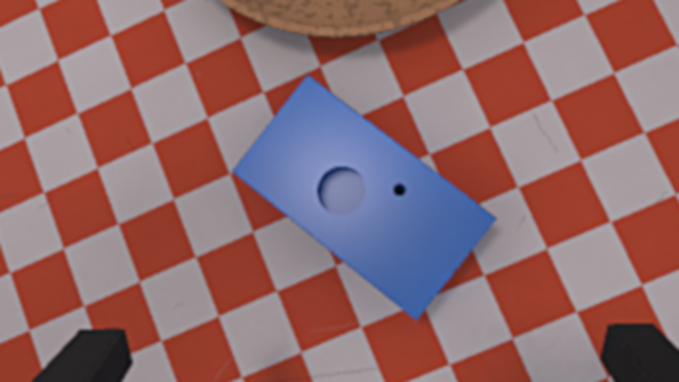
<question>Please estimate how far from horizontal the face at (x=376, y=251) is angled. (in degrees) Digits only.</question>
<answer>0</answer>
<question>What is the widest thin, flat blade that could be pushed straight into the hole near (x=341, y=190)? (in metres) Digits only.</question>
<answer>0.018</answer>
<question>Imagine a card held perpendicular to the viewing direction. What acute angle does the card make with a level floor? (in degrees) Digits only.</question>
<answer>10</answer>
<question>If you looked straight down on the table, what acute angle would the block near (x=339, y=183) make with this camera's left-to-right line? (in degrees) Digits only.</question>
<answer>39</answer>
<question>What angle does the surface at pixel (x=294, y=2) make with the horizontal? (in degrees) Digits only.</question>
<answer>25</answer>
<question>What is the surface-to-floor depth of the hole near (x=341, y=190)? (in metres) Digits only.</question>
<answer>0.008</answer>
